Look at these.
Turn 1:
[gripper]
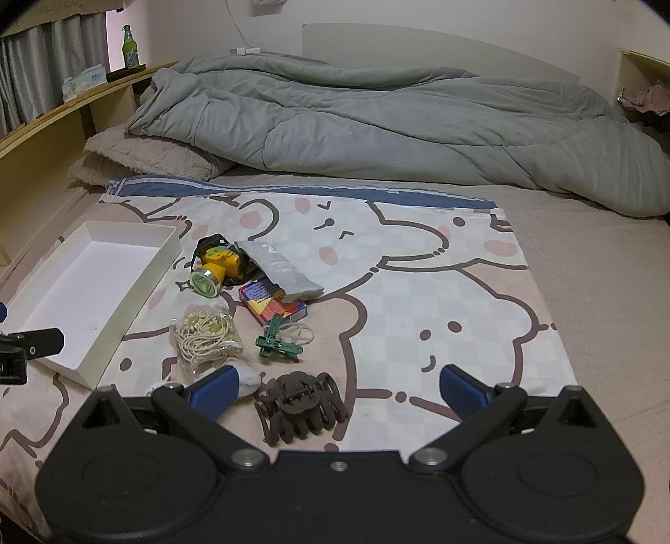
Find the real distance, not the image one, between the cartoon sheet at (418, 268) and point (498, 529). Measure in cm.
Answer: about 46.1 centimeters
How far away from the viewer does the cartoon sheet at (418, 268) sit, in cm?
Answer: about 47.9 centimeters
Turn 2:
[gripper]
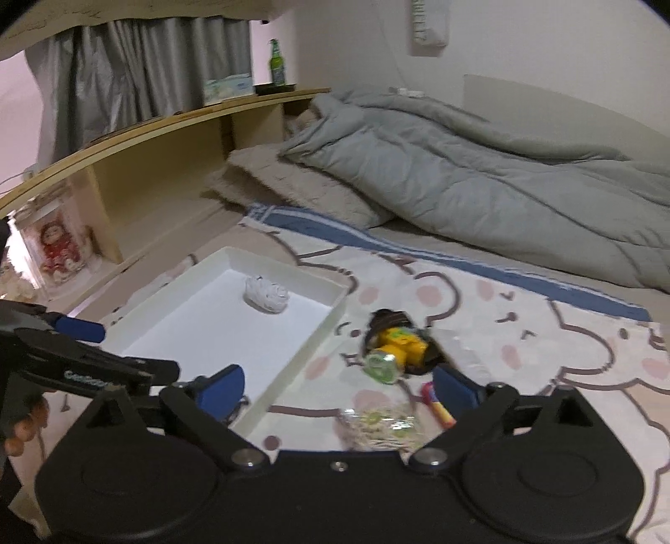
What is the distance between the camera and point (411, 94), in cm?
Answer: about 86.9 centimeters
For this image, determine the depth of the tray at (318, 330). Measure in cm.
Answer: about 42.7 centimeters
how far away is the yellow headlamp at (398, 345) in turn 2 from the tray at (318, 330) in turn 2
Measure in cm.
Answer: about 11.0 centimeters
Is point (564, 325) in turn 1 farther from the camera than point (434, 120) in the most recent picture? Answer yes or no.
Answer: no
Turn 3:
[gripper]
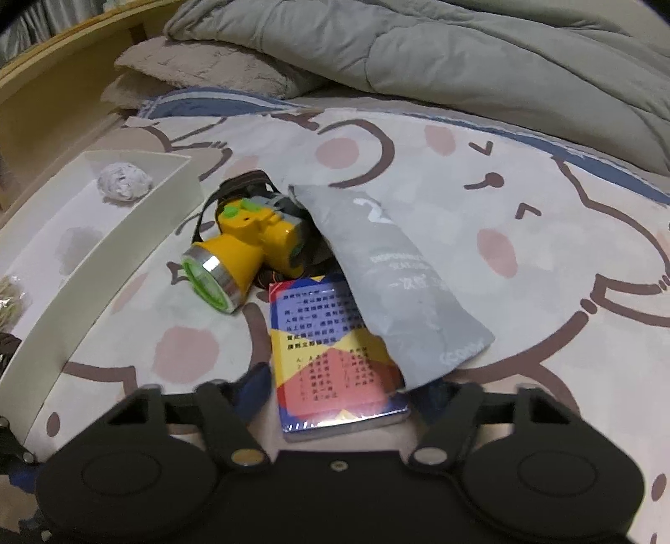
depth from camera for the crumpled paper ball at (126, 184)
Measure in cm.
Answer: about 26.7 centimeters
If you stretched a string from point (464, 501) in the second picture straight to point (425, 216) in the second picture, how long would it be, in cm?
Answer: about 70.0 centimeters
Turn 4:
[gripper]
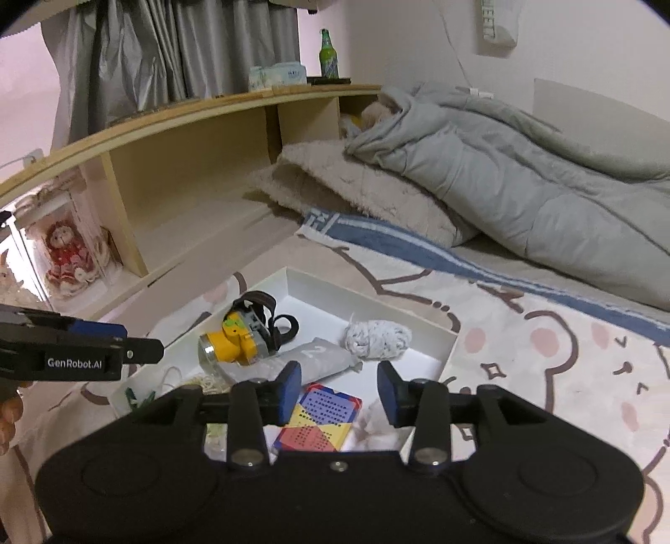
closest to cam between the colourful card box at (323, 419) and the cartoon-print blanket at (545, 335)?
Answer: the colourful card box
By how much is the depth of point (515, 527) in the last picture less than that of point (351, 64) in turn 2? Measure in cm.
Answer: 99.7 centimeters
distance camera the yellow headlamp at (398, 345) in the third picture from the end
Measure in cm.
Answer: about 39.8 centimeters
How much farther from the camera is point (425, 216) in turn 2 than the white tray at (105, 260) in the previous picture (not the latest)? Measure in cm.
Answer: 49.5 centimeters
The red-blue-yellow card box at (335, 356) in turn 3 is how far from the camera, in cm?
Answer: about 13.4 centimeters
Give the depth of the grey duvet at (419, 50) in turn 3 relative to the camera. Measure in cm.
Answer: about 36.3 centimeters
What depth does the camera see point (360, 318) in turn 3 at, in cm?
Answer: about 14.4 centimeters
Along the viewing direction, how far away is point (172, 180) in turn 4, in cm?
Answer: about 72.2 centimeters
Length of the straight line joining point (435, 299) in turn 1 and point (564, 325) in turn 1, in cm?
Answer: about 21.6 centimeters
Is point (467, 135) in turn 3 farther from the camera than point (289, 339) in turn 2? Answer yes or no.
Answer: no
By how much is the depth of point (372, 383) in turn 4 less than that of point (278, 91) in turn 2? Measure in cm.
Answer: 60.3 centimeters
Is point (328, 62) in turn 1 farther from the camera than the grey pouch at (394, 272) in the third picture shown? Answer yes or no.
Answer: yes
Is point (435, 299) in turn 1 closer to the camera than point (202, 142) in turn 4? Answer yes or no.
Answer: yes
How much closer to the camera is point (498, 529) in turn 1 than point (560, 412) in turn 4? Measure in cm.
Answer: 24.5 centimeters
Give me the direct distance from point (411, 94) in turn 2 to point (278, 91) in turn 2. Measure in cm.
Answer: about 47.4 centimeters
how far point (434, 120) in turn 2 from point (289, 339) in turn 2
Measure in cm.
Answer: about 75.8 centimeters
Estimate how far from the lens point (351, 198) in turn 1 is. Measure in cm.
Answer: about 57.4 centimeters
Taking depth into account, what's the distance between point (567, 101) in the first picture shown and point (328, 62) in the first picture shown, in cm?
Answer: about 89.5 centimeters
